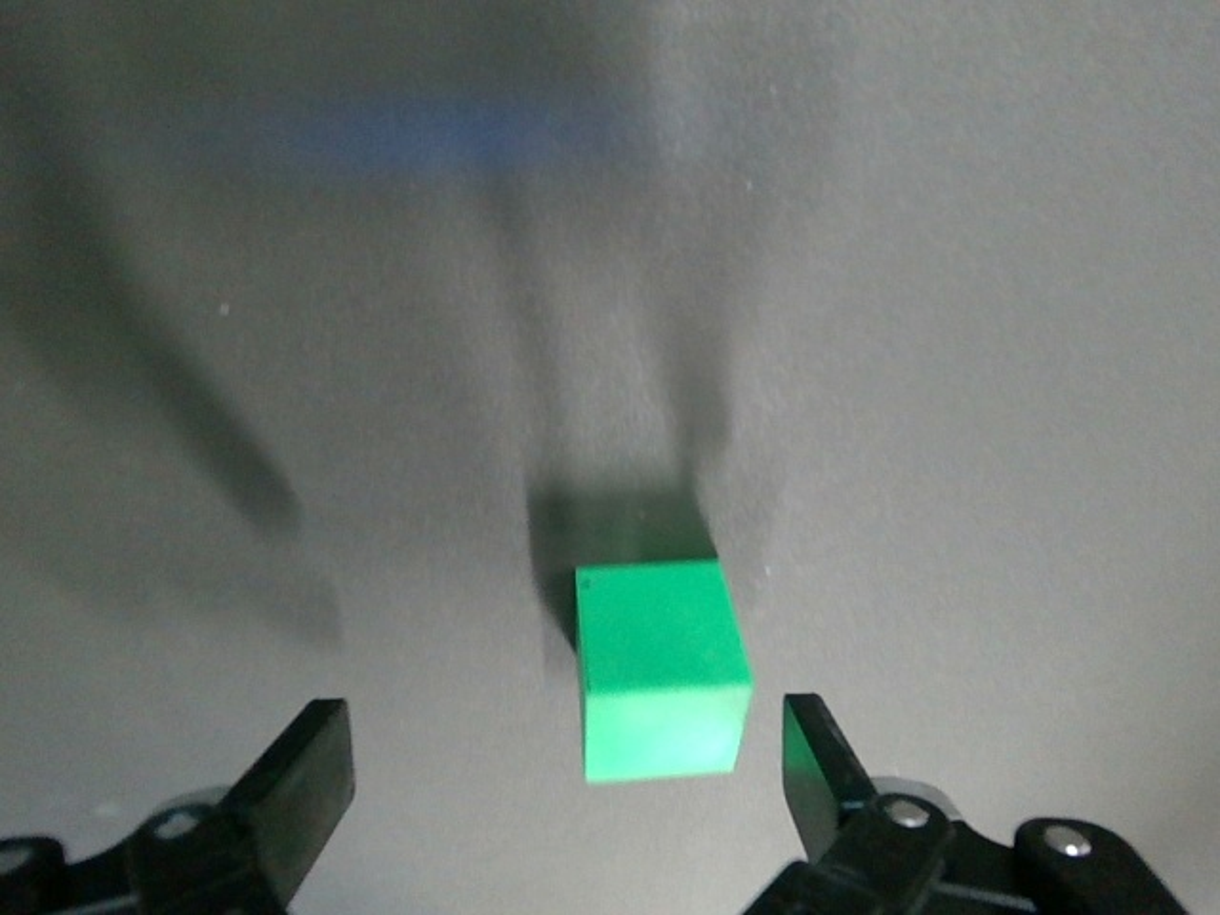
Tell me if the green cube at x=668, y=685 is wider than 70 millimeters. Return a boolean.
false
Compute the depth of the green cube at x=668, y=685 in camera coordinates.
14.9 centimeters
